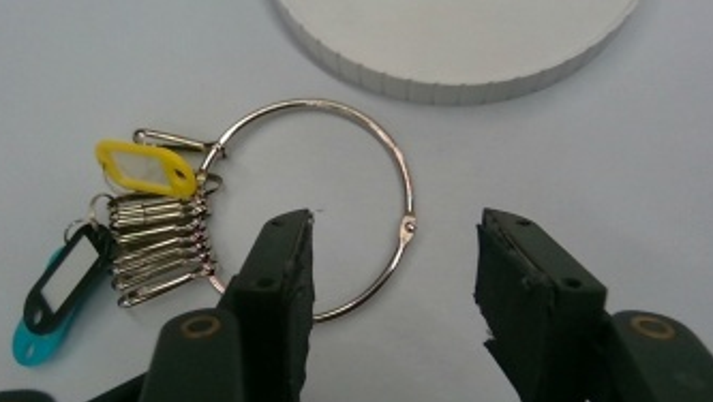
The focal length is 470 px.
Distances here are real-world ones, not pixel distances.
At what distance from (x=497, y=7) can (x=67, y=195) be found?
194 mm

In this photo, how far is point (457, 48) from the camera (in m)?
0.19

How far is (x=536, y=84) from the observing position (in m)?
0.18

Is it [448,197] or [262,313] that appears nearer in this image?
[262,313]

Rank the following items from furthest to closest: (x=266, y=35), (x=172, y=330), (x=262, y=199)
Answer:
1. (x=266, y=35)
2. (x=262, y=199)
3. (x=172, y=330)

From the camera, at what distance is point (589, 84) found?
0.618ft

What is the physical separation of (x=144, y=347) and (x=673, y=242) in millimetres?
201

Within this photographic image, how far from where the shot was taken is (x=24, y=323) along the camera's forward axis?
0.567ft

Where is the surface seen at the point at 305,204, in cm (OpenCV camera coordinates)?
(-2.0, 0.1, 18.4)

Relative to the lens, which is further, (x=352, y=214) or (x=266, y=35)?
(x=266, y=35)

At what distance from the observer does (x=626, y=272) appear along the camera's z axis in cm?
16.8

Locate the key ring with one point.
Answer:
(317, 208)

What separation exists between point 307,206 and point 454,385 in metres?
0.09

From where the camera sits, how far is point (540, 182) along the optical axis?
179 mm

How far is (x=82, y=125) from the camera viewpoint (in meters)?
0.20

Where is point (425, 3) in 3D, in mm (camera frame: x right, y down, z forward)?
(28, -82, 196)

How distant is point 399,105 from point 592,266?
0.10 metres

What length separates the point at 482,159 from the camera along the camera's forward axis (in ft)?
0.60
